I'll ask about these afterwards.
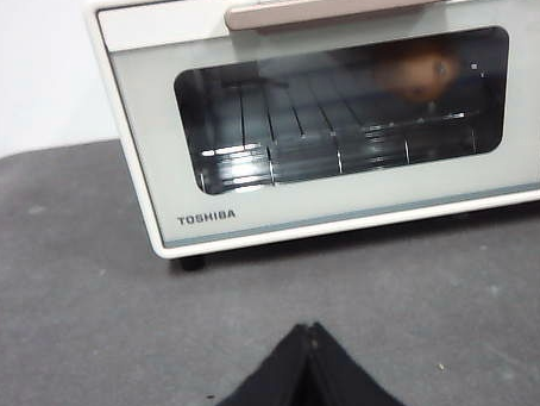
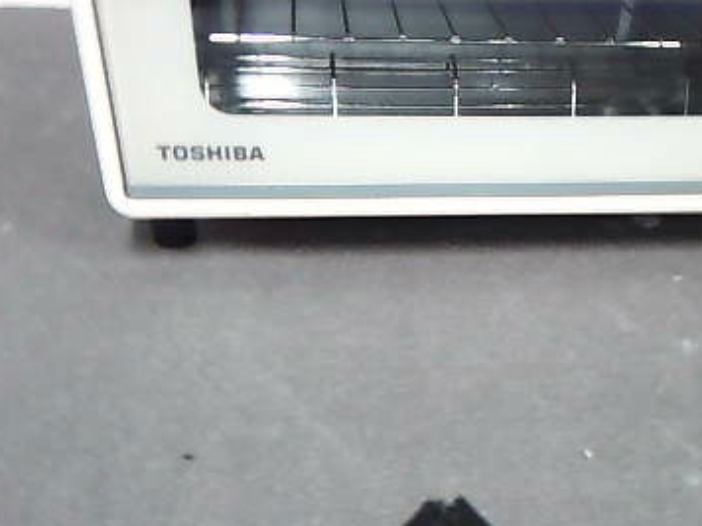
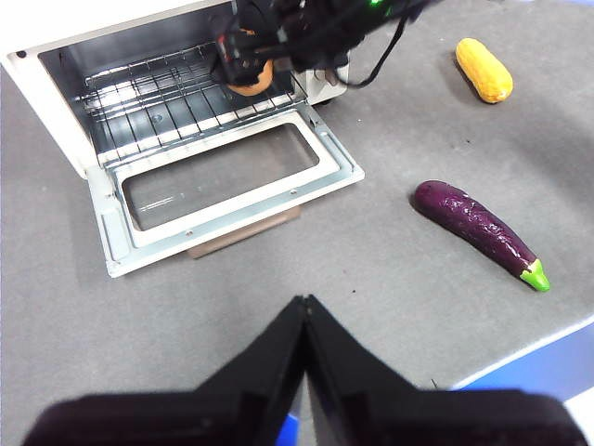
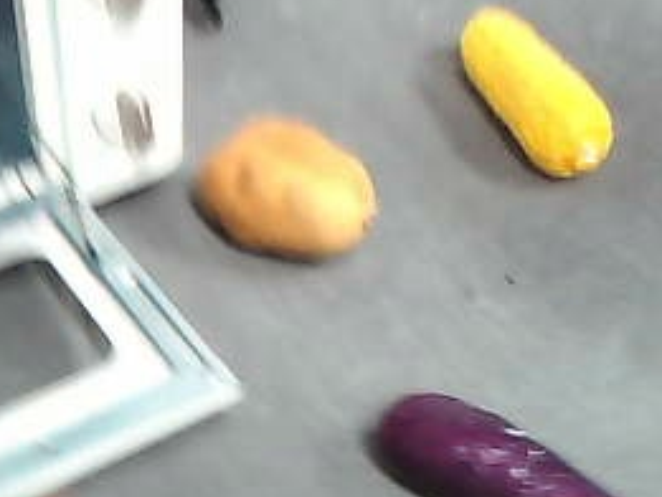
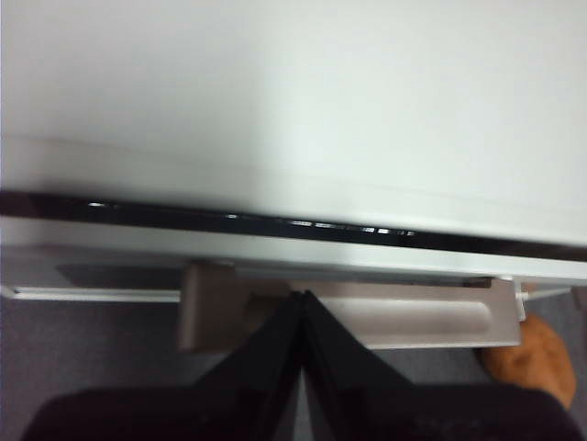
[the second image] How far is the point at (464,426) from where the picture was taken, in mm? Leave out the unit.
306
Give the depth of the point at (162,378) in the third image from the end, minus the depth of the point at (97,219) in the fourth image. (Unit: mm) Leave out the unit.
-149
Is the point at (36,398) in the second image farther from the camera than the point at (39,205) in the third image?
no
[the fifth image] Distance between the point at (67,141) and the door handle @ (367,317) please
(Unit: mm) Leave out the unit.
109
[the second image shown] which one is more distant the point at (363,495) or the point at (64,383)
point at (64,383)
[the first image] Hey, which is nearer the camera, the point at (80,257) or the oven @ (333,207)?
oven @ (333,207)
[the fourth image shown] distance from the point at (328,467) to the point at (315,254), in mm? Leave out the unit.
125
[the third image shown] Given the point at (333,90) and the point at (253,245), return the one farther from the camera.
point at (333,90)
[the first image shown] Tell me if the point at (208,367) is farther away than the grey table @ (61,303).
no
